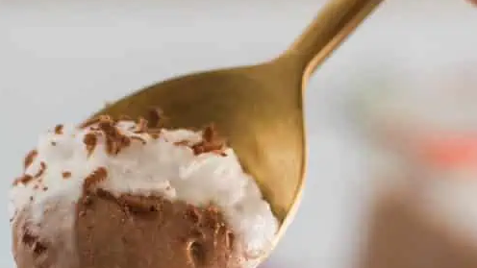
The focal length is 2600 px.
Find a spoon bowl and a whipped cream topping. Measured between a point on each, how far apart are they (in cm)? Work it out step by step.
Spoon bowl: at (240, 120), depth ≈ 38.3 cm
Whipped cream topping: at (143, 173), depth ≈ 36.9 cm
Difference across the image ≈ 1.7 cm
Depth difference = 38.3 − 36.9 = 1.4 cm
Straight-line distance = √(difference across the image² + depth difference²) = √(1.7² + 1.4²) = 2.2 cm
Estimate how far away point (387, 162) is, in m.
0.65
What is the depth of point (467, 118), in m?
0.64
